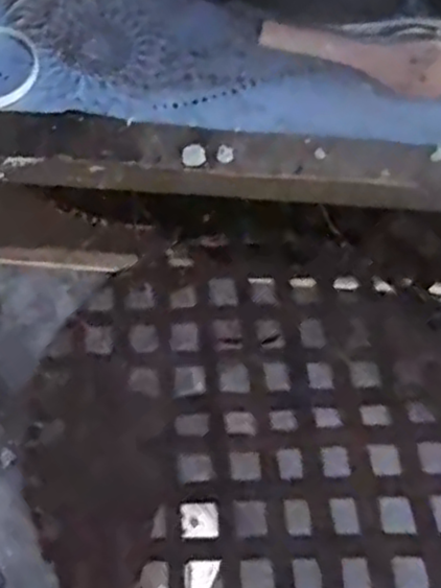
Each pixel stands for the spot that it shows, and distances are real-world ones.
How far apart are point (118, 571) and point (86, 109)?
36.2cm

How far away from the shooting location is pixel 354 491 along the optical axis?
24.53 inches

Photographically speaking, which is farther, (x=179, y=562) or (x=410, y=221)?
(x=410, y=221)

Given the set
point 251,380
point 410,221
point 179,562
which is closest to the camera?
point 179,562

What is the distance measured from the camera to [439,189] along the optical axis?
0.631 m

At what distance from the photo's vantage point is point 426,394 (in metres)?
0.657

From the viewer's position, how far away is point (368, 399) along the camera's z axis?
655 mm

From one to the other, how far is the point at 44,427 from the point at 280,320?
222 mm

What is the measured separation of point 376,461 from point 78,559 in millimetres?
238

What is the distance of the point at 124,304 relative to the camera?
69.6 centimetres

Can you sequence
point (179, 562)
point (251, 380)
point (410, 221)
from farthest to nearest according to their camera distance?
1. point (410, 221)
2. point (251, 380)
3. point (179, 562)

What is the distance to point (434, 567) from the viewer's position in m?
0.597

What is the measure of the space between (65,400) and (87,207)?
30.8 centimetres

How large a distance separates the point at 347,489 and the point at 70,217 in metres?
0.460

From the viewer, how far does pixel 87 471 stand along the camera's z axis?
637 mm

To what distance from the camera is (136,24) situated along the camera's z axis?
0.675 metres

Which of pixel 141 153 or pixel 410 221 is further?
pixel 410 221

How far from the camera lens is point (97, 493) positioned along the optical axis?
628 millimetres

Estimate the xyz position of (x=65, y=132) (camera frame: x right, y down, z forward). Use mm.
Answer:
(-132, -138, 621)

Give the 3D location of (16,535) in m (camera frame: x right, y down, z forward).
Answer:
(-0.312, 0.354, 1.224)

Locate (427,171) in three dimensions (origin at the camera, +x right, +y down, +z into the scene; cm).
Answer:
(17.3, -10.4, 63.0)

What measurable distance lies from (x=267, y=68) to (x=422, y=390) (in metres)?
0.304
